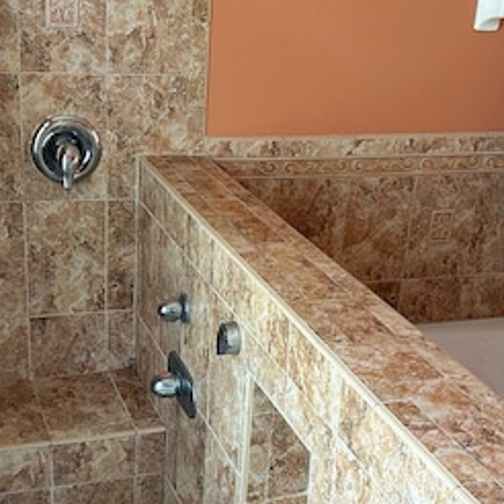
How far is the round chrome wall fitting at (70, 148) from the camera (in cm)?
219.9
